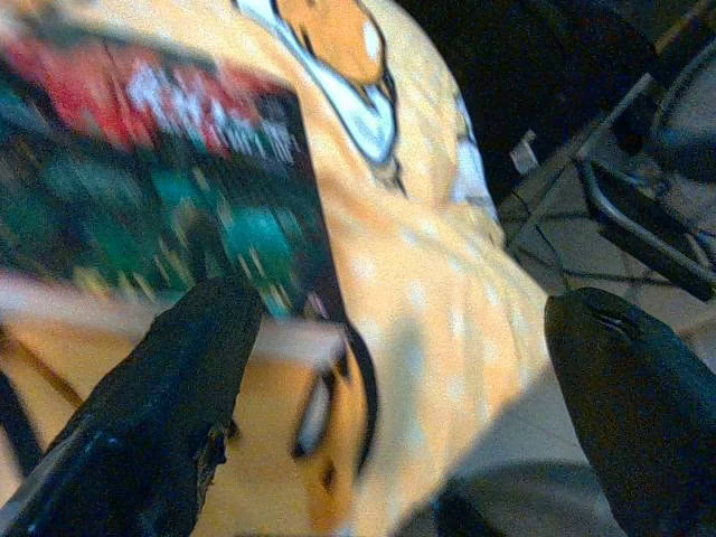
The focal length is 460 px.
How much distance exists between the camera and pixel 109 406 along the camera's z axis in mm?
60

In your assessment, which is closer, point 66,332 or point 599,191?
point 66,332

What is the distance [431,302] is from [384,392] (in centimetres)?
5.1

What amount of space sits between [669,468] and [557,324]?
3.7 cm

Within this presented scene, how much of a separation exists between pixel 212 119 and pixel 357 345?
111 millimetres

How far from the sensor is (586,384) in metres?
0.086

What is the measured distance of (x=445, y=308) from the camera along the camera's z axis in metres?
0.215

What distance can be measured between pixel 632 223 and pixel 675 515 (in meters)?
1.002

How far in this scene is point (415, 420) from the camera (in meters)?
0.188

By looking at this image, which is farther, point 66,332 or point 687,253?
point 687,253

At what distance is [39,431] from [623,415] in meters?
0.138

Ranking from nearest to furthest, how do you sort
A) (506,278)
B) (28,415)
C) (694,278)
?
(28,415), (506,278), (694,278)

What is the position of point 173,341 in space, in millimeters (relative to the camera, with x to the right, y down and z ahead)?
(-29, 11, 71)

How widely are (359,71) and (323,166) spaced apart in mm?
122

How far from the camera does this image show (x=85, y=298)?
12.5 centimetres

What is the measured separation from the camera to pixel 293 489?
0.150 meters

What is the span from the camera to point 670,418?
6.5 centimetres

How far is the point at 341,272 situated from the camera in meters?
0.182

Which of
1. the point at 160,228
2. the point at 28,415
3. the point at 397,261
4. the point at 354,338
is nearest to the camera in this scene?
the point at 28,415

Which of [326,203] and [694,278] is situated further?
[694,278]

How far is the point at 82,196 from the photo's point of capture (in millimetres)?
136

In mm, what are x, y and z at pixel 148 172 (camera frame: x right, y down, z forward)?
(-72, -32, 152)

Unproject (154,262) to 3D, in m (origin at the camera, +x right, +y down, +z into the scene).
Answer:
(-0.063, -0.002, 0.137)
